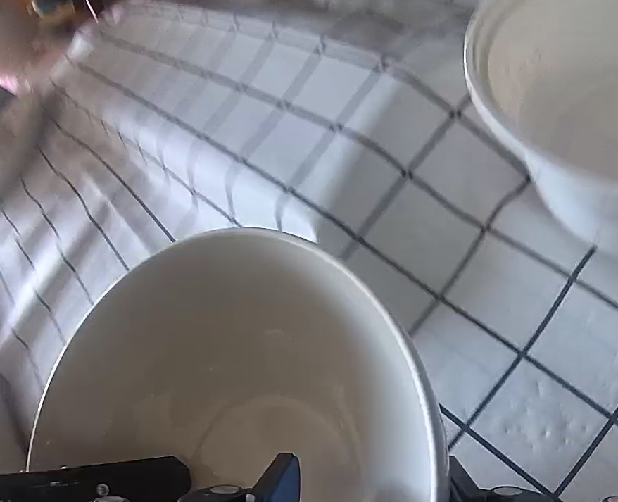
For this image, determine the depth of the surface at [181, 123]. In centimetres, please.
35.5

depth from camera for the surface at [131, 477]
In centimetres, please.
16.2

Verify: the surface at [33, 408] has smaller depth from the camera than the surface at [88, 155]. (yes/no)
Yes.

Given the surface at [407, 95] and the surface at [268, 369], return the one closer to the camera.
surface at [268, 369]

